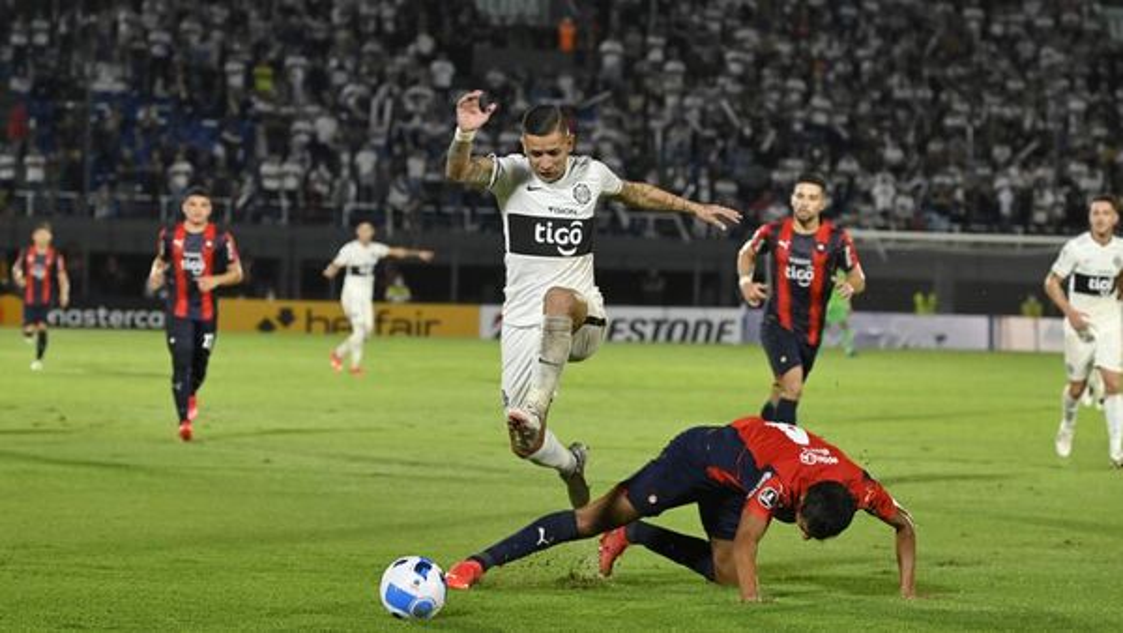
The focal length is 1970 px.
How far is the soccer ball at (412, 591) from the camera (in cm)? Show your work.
Edge pixels: (378, 587), (447, 587)
True span: about 30.1 cm
Apparent span = 447 - 378 = 69 px
Depth = focal length * true span / apparent span = 1970 * 30.1 / 69 = 859.4 cm
